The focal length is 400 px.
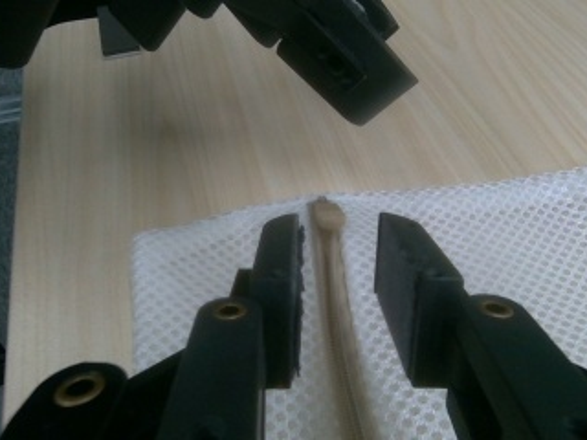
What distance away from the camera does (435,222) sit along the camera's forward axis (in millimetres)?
171

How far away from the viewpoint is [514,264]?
160 mm

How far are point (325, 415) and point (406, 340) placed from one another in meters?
0.068

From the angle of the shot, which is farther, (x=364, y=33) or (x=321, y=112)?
(x=321, y=112)

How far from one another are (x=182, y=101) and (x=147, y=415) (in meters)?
0.185

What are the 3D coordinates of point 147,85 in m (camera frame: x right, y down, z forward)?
(-0.080, -0.074, 0.220)

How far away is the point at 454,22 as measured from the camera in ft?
0.814

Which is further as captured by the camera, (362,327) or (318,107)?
(318,107)

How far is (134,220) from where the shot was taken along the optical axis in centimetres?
17.8

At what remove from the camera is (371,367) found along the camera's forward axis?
135 millimetres

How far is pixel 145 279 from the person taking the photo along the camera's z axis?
0.509 ft

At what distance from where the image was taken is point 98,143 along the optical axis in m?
0.199

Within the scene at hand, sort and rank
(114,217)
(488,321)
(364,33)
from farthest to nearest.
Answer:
(114,217) → (364,33) → (488,321)

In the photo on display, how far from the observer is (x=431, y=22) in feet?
0.814

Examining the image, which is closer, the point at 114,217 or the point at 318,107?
the point at 114,217

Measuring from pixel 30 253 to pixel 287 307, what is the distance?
0.481ft

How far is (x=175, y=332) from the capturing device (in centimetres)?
14.5

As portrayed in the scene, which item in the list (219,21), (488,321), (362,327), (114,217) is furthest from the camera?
(219,21)

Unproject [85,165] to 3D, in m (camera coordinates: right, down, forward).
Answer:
(-0.099, -0.026, 0.192)

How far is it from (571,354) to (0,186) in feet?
3.922

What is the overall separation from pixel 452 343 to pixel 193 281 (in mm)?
108

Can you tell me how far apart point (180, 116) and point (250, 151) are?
0.145 ft

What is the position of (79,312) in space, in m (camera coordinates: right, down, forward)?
(-0.084, 0.036, 0.157)
